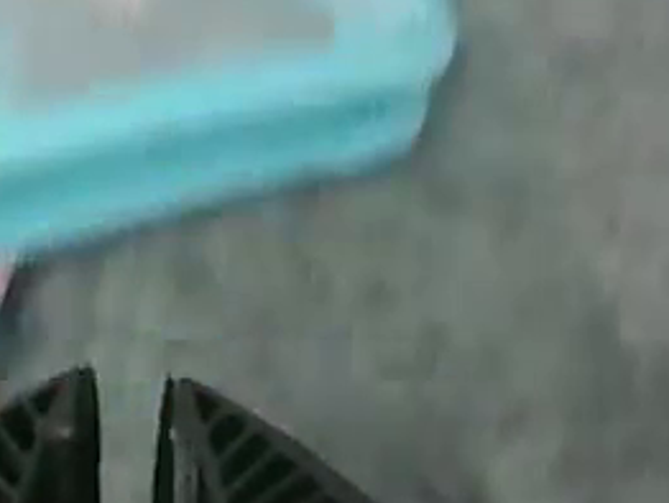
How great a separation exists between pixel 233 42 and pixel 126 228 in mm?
46

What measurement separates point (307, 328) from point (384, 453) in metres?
0.024

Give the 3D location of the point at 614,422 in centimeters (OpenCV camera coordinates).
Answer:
(4.6, 2.8, 20.0)

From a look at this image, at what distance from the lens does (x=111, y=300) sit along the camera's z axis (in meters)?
0.190

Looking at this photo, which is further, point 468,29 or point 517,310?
point 468,29

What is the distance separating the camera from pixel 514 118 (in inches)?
8.86

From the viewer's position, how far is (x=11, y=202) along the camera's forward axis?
185 mm

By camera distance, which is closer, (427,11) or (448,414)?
(448,414)

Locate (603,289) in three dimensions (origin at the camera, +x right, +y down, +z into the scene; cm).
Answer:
(4.7, 0.6, 21.1)

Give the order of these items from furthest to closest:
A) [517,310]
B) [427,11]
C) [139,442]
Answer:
[427,11] → [517,310] → [139,442]

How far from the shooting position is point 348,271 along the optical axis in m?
0.202

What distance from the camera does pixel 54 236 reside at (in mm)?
190

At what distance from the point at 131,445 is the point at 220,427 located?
0.227ft

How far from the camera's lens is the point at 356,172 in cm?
21.2

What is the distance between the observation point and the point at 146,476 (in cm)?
17.8

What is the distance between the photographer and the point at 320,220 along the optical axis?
0.675ft

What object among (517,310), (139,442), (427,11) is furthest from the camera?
(427,11)

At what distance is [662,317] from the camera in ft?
0.694

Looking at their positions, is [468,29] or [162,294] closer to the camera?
[162,294]

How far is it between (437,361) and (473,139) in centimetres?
4.6

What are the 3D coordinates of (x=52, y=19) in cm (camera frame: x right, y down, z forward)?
(-5.3, -4.4, 21.2)

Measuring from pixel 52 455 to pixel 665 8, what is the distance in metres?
0.182

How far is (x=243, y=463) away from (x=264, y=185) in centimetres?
10.0
